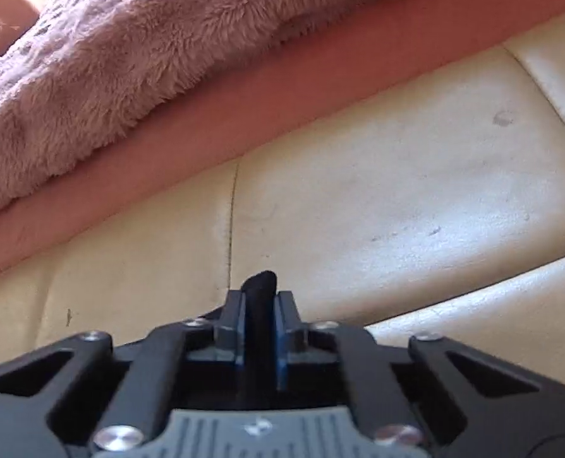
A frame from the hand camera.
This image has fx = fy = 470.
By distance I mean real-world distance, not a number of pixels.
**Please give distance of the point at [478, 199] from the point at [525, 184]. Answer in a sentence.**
I'd say 2.3 cm.

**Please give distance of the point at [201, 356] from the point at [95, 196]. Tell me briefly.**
~34.8 cm

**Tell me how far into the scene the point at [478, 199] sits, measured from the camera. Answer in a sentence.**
That's 20.2 cm.

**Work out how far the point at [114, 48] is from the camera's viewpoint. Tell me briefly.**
Roughly 35.7 cm.

